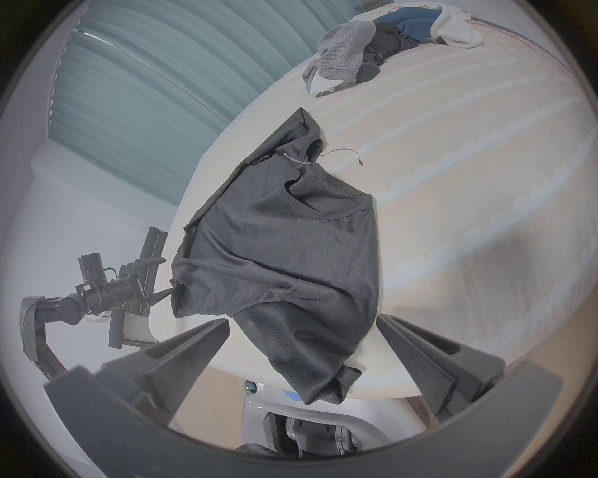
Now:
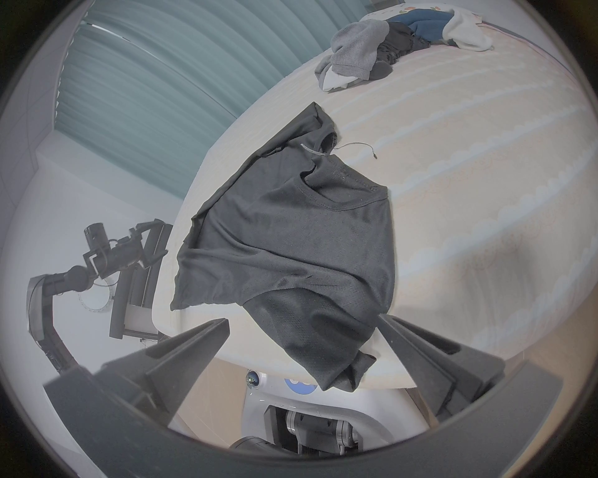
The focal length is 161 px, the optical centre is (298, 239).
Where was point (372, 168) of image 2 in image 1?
[357, 175]
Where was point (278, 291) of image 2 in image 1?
[264, 304]
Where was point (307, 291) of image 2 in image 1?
[291, 305]
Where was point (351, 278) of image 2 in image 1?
[335, 291]
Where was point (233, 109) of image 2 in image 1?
[225, 116]
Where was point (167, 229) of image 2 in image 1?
[162, 236]
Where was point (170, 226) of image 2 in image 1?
[165, 233]
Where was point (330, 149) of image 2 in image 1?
[316, 156]
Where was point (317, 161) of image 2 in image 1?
[302, 170]
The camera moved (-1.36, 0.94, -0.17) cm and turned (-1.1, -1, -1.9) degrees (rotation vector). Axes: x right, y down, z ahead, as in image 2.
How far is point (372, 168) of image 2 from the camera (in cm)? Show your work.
In image 1: (357, 175)
Lens distortion: too large to triangulate
Depth by eye ≈ 17.0 cm
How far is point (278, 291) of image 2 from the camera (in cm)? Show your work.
In image 1: (264, 304)
Lens distortion: small
With the camera's turn undone = (264, 304) rotated by (1.1, 1, 1.9) degrees = (265, 299)
Parallax in x = 265 − 278 = -13 px
Pixels from centre = 265 − 298 = -33 px
Depth = (focal length × move right − pixels from centre × move ahead) ÷ parallax = (161 × (-1.36) − (-33) × (-0.17)) ÷ (-13) = (-218.96 − 5.61) ÷ (-13) = -224.57 ÷ (-13) = 17.3 cm
